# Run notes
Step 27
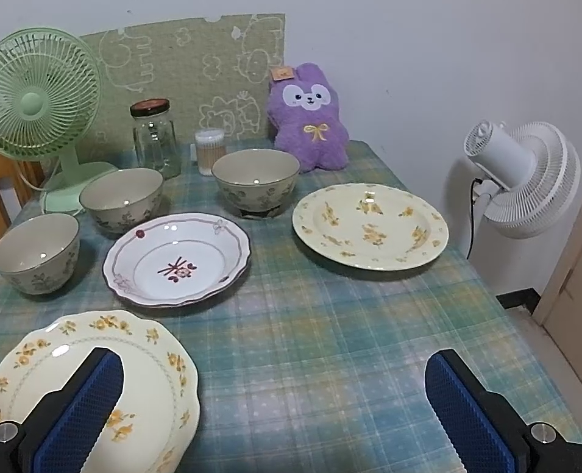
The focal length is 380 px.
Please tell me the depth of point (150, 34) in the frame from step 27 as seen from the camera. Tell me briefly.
Estimated at 0.611 m.
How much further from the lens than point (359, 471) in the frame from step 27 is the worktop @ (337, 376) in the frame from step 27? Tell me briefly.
By about 0.078 m.
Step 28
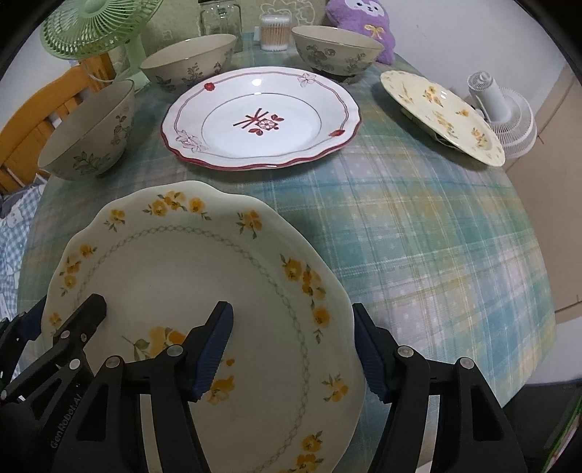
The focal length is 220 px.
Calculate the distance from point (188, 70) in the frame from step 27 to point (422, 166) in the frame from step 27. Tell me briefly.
Around 0.591 m.
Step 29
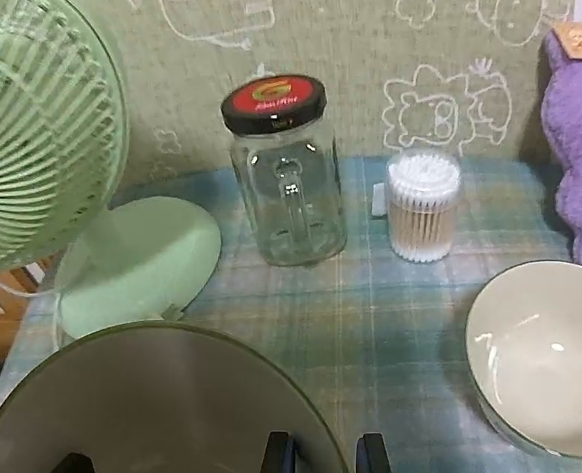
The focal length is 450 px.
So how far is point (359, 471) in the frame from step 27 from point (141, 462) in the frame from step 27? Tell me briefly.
0.171 m
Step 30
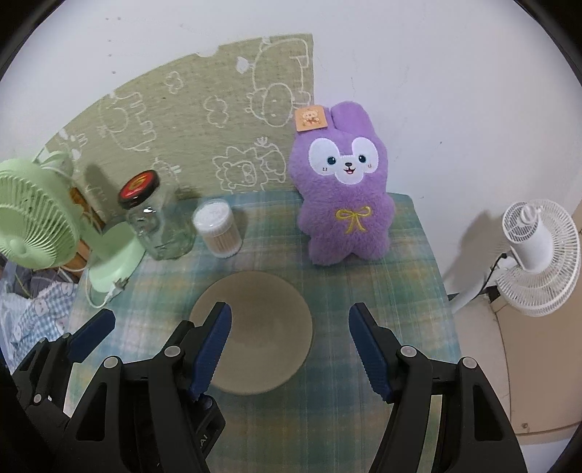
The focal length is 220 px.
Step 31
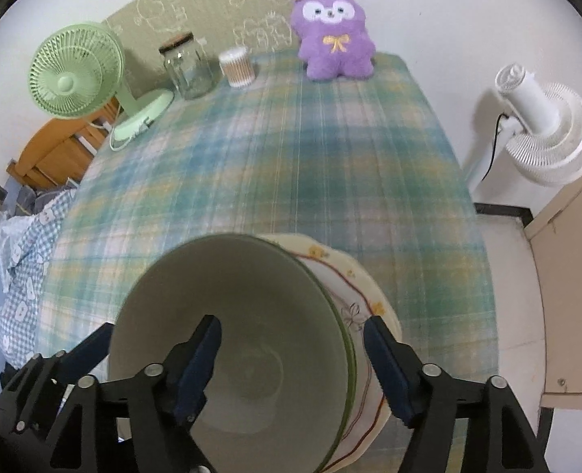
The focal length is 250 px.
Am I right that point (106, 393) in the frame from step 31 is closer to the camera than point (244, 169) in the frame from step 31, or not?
Yes.
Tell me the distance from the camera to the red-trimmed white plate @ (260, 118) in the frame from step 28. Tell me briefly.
It's 0.190 m away.
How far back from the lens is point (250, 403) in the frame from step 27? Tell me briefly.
It's about 0.301 m away.
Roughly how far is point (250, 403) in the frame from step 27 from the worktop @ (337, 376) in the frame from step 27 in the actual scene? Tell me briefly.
approx 0.083 m
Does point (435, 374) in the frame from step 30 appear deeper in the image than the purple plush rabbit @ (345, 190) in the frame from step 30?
No.
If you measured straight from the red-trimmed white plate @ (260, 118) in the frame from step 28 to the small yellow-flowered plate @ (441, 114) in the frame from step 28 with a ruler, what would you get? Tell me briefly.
They're about 0.271 m apart.
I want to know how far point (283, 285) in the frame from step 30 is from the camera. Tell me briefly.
0.223 m or so.
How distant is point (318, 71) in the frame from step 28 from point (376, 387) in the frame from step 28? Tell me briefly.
Estimated: 0.334 m.
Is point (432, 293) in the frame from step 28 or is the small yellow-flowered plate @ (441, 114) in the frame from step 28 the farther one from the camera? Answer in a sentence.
The small yellow-flowered plate @ (441, 114) in the frame from step 28 is the farther one.
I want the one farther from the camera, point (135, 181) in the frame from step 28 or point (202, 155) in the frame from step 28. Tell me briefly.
Point (135, 181) in the frame from step 28 is deeper.
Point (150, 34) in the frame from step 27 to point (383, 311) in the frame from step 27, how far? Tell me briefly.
I'd say 0.634 m.
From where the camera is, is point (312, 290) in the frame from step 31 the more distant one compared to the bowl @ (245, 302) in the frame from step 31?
No.
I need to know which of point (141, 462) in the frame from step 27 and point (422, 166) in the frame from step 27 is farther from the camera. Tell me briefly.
Point (422, 166) in the frame from step 27 is farther.
